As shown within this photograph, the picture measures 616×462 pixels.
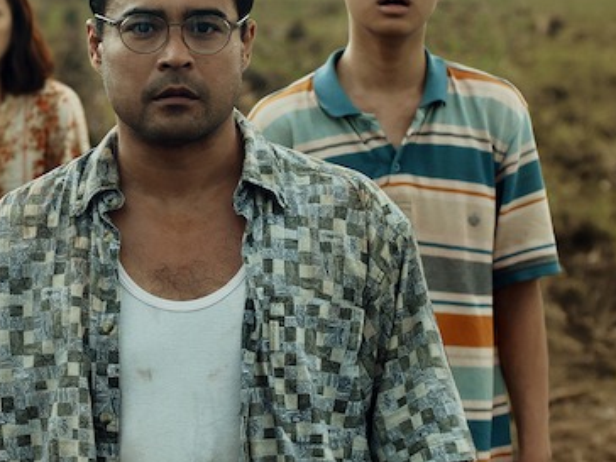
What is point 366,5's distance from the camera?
2566mm

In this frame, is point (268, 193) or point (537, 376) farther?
point (537, 376)

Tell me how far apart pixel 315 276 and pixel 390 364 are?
16cm

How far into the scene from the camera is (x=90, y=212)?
6.18 ft

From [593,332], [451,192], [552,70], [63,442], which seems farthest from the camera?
[552,70]

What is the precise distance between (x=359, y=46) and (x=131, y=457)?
1.03 metres

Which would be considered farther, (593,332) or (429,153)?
(593,332)

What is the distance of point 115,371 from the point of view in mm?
1816

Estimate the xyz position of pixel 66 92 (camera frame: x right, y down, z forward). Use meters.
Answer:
(-0.53, -0.30, 3.26)

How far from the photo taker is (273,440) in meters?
1.79

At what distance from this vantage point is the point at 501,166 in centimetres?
260

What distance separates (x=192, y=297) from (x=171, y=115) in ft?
0.74

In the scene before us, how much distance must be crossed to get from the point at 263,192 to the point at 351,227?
119 mm

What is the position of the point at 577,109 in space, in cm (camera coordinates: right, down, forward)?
(270, -123, 1552)

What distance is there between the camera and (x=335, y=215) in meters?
1.88

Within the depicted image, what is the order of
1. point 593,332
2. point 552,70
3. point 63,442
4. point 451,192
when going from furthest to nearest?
point 552,70
point 593,332
point 451,192
point 63,442

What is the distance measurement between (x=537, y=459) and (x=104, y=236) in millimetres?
1037

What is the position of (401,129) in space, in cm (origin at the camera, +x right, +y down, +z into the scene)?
(16, -17, 259)

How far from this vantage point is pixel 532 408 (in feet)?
8.57

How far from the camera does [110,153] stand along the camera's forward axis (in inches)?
76.3

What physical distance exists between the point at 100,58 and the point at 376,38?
782 mm

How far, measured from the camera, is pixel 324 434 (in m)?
1.81

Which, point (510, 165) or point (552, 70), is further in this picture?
point (552, 70)
